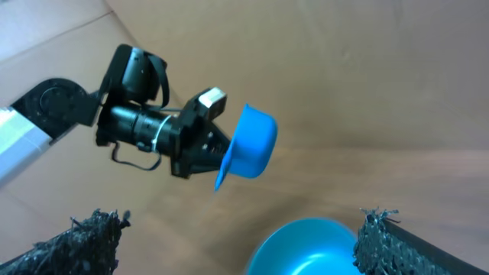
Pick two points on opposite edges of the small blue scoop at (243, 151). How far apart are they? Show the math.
Physical size: about 4.9 cm
Edges: (229, 146), (268, 162)
Size in pixels = sqrt((268 - 229)^2 + (162 - 146)^2) = 42 px
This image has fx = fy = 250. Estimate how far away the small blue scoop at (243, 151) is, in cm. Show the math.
Distance from the camera = focal length * physical size / size in pixels = 250 * 4.9 / 42 = 29.2 cm
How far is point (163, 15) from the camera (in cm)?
67.8
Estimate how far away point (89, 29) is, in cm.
85.3
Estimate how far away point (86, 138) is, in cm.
86.0
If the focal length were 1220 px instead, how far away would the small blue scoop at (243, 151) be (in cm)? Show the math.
Distance from the camera = focal length * physical size / size in pixels = 1220 * 4.9 / 42 = 142.3 cm
